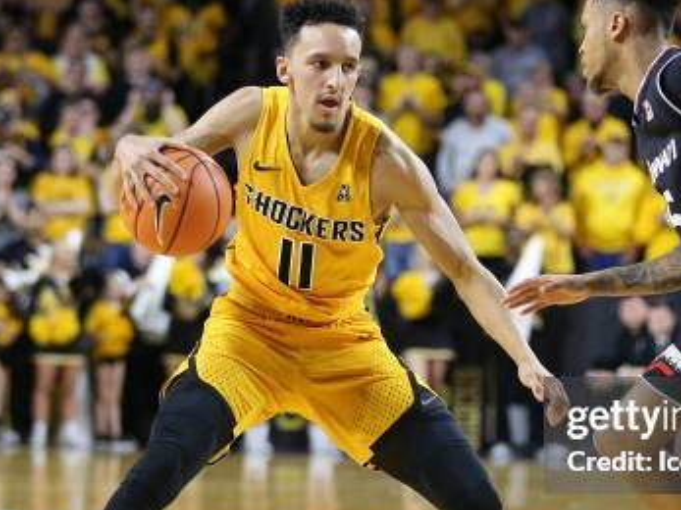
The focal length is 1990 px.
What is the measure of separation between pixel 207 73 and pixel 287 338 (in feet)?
44.1

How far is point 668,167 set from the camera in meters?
5.95

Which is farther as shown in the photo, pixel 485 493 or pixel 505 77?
pixel 505 77

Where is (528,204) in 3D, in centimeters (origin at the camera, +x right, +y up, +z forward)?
(149, 40, 1569)

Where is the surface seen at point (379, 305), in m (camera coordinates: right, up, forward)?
(0.32, -0.40, 16.09)

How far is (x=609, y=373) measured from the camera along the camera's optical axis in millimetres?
15074

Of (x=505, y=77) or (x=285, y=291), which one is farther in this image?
(x=505, y=77)

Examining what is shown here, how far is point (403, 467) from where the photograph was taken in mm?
6401

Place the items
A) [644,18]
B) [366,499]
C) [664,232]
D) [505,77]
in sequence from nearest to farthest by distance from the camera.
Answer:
[644,18]
[366,499]
[664,232]
[505,77]

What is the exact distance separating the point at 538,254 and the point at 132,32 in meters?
6.23

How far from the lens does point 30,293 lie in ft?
56.8

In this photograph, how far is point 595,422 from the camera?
22.3 ft

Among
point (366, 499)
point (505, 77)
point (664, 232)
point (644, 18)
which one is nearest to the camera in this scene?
point (644, 18)

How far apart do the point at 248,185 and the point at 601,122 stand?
33.2 ft

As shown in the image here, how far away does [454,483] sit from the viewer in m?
6.28

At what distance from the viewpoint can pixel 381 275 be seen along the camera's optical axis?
16112mm

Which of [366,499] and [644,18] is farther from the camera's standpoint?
[366,499]

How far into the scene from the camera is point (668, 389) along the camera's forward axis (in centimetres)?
598

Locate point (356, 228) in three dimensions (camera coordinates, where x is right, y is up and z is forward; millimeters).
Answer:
(51, 86, 6493)

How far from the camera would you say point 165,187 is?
610cm

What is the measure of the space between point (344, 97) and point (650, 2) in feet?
3.33

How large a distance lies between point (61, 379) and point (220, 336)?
11.1 metres

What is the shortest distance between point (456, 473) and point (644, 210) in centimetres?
955
